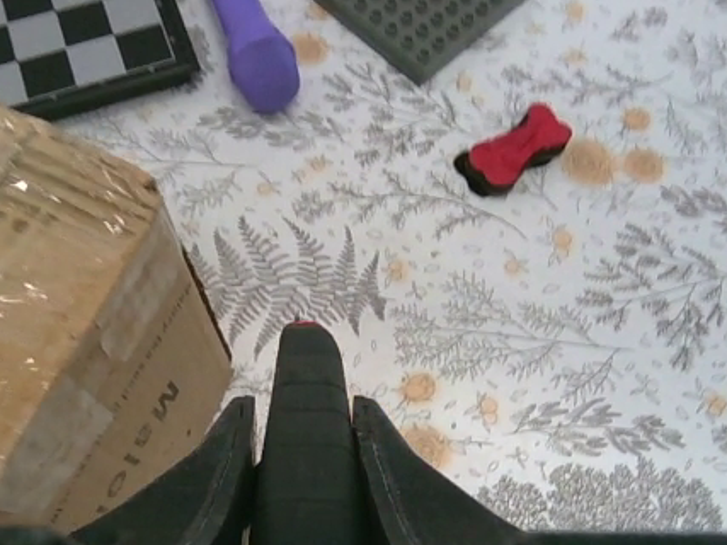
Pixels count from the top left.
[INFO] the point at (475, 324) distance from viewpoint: 0.441 meters
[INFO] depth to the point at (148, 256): 0.225 meters
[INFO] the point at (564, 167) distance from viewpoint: 0.493 meters
